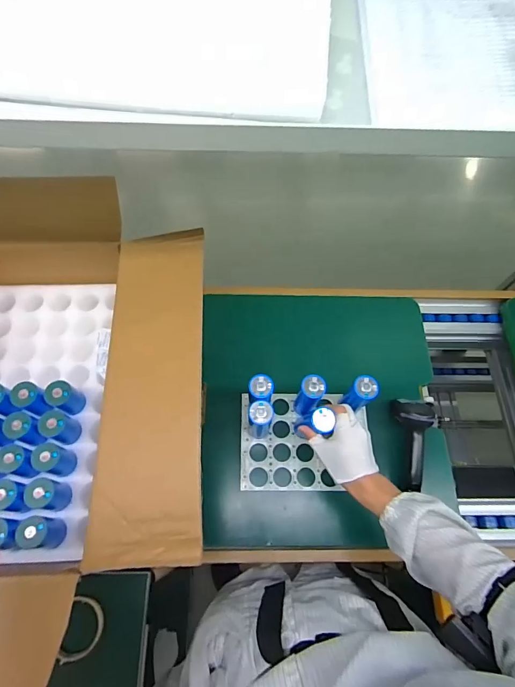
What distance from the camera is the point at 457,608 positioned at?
0.453 m

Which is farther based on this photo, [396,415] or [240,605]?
[396,415]

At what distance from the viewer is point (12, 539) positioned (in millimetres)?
508

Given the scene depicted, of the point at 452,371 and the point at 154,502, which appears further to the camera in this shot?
the point at 452,371

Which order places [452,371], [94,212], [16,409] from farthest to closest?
[452,371], [94,212], [16,409]

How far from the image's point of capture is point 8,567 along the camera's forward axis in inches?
19.44

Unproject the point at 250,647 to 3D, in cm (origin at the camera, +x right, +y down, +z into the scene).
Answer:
(-0.8, 36.0, 45.5)

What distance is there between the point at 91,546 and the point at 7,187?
1.901 feet

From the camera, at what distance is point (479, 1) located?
1.206 ft

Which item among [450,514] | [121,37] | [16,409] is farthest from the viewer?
[16,409]

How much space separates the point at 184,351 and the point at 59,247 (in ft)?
1.333

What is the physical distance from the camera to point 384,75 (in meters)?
0.339

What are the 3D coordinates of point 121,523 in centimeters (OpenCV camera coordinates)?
(-16.1, 21.3, 45.6)

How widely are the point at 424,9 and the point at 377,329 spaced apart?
2.076 feet

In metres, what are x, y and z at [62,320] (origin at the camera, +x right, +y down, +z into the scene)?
(-0.357, -0.042, 0.704)

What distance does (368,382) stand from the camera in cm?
63.0

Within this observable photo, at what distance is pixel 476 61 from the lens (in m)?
0.344

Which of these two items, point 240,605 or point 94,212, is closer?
point 240,605

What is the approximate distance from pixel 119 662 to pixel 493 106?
885 millimetres

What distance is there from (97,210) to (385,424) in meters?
0.677

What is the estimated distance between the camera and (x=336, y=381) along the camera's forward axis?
3.081 ft

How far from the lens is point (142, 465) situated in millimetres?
476

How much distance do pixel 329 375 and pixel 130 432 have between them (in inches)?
22.73
